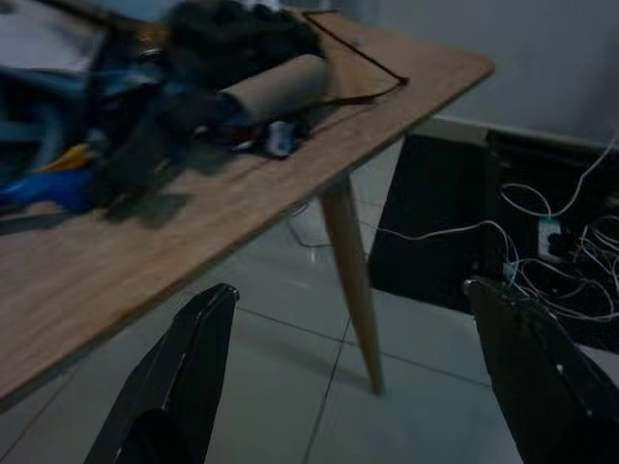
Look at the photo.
<question>Find the true width of the cardboard tube.
A) 30 mm B) 7 mm C) 15 mm</question>
<answer>A</answer>
<question>please estimate depth for the cardboard tube
A) 258 mm B) 462 mm</question>
<answer>A</answer>
